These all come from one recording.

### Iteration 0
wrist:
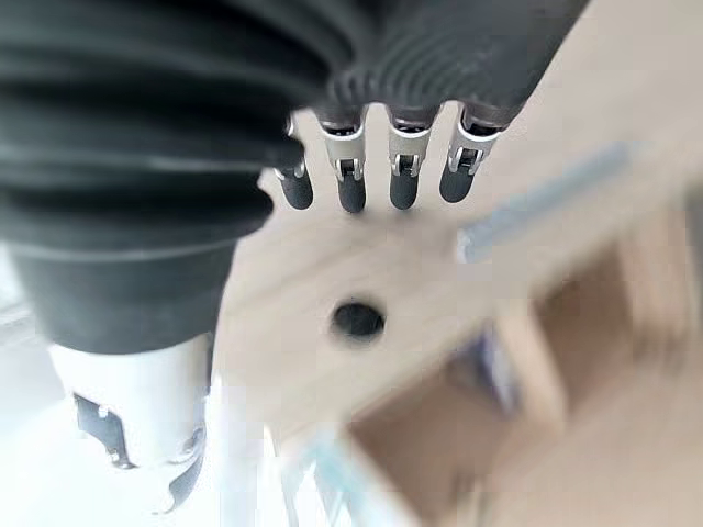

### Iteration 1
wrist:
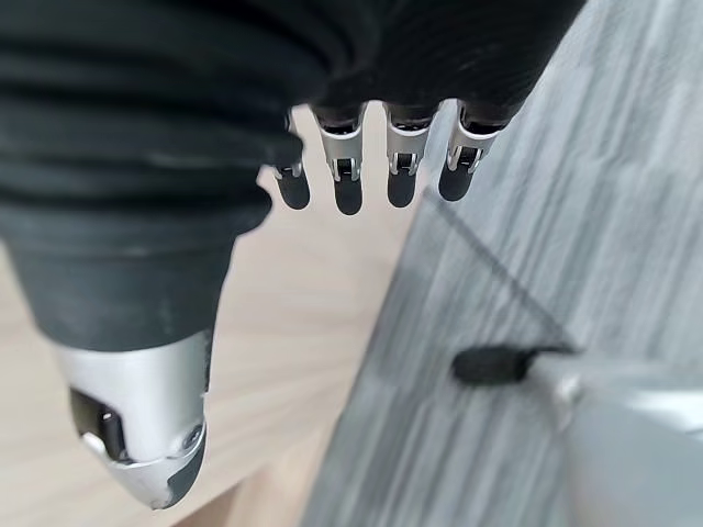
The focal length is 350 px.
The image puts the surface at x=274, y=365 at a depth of 11.1 inches.
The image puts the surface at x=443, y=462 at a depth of 22.9 inches.
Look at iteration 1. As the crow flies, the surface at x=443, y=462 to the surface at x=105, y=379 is 25.1 inches.
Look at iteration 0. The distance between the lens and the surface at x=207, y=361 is 4.6 inches.
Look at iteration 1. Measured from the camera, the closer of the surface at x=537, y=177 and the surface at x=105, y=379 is the surface at x=105, y=379.
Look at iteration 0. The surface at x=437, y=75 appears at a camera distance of 2.4 inches.
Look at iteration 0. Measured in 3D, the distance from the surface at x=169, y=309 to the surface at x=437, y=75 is 3.1 inches.
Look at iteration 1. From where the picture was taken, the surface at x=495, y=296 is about 23.1 inches away.
